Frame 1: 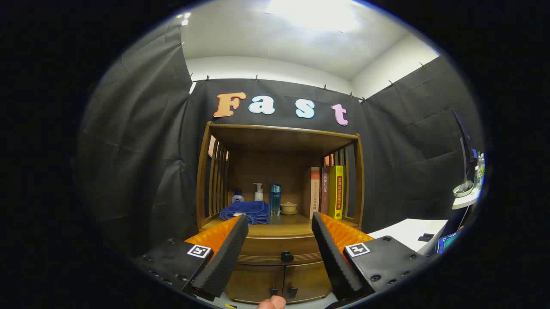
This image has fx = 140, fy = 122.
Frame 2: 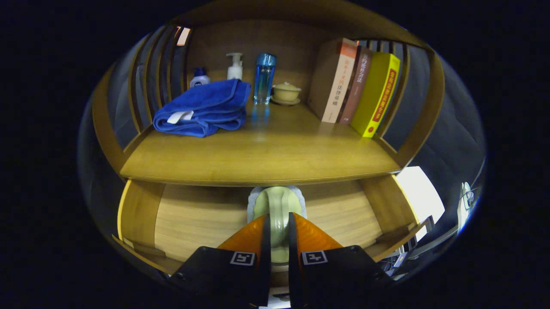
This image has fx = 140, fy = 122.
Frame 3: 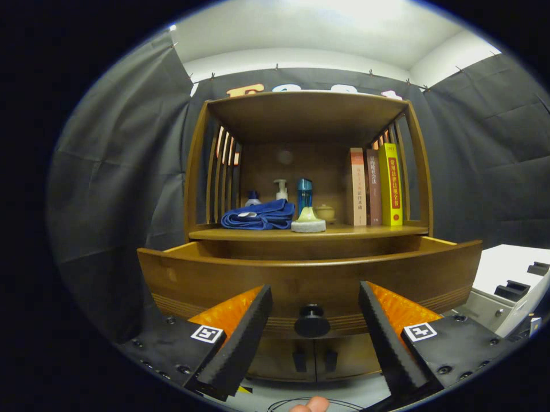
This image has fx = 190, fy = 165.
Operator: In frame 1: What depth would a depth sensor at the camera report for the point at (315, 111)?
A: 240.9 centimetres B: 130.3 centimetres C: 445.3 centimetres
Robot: B
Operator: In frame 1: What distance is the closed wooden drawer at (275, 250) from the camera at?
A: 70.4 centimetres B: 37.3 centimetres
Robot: B
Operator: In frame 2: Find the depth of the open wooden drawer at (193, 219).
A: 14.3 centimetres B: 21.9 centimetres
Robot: B
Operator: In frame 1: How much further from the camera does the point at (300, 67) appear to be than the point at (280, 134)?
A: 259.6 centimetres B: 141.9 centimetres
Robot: B
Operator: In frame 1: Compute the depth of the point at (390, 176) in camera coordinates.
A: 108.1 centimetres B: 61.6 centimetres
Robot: A
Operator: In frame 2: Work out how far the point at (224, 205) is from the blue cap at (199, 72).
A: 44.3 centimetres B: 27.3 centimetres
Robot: A
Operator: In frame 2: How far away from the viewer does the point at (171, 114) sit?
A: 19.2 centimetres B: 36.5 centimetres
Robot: A
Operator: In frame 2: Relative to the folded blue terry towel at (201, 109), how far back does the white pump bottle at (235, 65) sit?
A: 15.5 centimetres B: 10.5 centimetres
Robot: B
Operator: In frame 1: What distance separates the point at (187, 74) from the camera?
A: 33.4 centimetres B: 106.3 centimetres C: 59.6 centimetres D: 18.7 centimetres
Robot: B
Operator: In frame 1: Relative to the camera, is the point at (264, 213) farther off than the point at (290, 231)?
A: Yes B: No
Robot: A
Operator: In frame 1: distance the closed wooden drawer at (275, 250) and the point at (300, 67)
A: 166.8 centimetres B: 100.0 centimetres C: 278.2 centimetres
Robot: C
